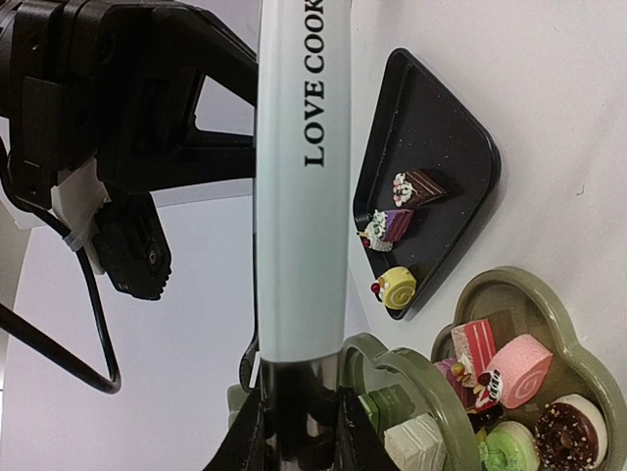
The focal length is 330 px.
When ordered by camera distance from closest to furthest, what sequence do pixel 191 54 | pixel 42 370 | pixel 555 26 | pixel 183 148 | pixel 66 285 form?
pixel 191 54, pixel 183 148, pixel 555 26, pixel 42 370, pixel 66 285

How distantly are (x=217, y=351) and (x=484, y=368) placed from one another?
21.09 inches

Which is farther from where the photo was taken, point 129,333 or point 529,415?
point 129,333

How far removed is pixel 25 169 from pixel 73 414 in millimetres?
729

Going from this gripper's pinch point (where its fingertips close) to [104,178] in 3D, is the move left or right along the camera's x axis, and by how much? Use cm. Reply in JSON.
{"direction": "left", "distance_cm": 7.2}

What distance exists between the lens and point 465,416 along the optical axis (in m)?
0.163

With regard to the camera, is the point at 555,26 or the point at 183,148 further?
the point at 555,26

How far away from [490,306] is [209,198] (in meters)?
0.786

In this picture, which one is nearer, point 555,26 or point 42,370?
point 555,26

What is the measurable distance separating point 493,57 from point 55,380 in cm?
94.0

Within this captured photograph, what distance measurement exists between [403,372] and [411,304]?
0.837 ft

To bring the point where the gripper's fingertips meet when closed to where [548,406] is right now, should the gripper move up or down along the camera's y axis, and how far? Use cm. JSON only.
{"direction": "down", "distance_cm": 8.7}

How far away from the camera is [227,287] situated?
751 mm

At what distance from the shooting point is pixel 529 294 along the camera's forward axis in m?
0.234

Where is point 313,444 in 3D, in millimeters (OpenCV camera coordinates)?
(2, 54, 73)

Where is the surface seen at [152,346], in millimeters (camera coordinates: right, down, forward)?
(-331, 255, 644)

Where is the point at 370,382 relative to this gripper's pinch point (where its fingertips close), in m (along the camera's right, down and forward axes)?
(0.063, 0.090, 0.194)

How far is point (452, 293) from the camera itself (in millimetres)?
372

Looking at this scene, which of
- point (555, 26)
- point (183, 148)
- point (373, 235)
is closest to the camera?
point (183, 148)

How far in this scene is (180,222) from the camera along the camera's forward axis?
861 millimetres

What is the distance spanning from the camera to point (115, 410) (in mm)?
544

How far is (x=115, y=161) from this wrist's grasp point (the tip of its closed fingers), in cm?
10.1

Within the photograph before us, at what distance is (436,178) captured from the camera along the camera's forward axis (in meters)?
0.378

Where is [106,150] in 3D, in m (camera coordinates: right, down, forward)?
(-0.069, -0.027, 0.099)

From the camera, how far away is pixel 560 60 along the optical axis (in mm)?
172

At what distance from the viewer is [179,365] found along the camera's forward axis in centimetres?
62.7

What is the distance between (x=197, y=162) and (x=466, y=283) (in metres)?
0.328
